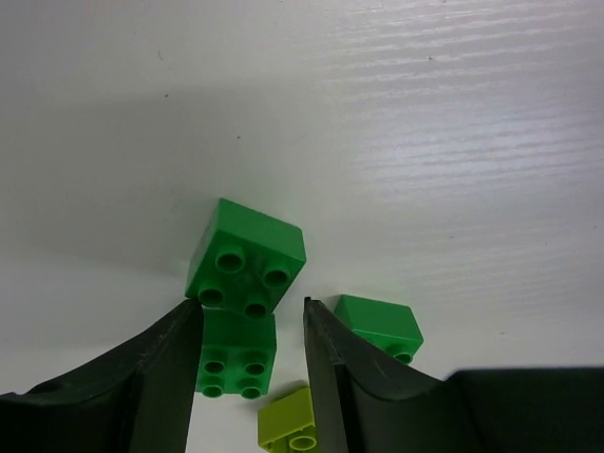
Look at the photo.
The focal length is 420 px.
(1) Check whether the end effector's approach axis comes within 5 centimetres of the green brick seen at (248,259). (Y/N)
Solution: Y
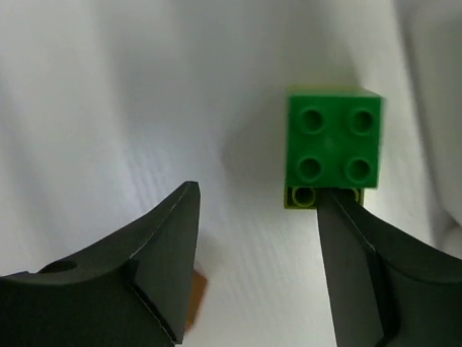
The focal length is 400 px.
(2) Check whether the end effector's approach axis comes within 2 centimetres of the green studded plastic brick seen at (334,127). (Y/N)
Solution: N
